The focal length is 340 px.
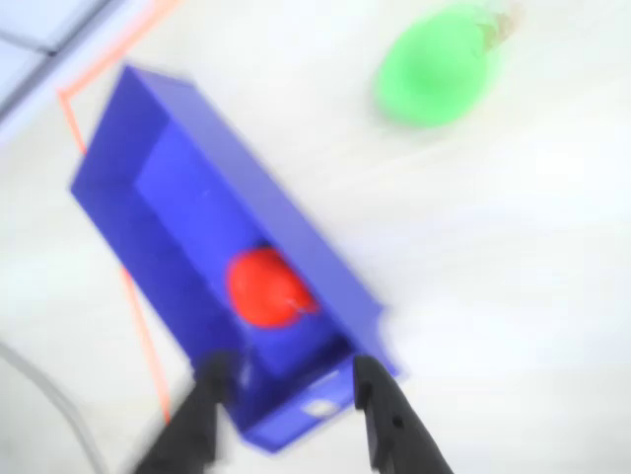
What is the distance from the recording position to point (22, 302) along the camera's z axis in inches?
15.87

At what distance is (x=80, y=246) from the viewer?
351 millimetres

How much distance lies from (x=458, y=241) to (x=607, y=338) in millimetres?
87

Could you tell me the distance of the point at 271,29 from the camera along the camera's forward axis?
24.3cm

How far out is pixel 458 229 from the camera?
0.200 meters

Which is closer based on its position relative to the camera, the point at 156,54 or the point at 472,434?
the point at 472,434

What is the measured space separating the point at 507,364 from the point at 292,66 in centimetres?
23.2

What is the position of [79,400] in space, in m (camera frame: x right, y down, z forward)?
(-0.222, 0.150, 0.365)

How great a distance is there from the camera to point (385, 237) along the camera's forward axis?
216mm

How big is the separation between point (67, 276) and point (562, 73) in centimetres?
43.5

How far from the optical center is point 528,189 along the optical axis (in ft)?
0.610

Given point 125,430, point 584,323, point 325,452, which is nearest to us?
point 584,323

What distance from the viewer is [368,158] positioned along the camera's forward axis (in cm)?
21.7

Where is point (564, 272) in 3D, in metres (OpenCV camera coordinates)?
(0.148, 0.007, 0.183)

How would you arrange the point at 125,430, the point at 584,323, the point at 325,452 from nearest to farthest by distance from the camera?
the point at 584,323
the point at 325,452
the point at 125,430

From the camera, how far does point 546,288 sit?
186mm

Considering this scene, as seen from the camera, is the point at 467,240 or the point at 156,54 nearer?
the point at 467,240

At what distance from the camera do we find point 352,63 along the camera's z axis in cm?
22.0

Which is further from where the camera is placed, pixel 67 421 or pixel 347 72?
pixel 67 421

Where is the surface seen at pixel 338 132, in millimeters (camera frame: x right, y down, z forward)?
(33, -83, 225)

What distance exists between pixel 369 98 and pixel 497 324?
6.11 inches

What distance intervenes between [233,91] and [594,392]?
11.58 inches
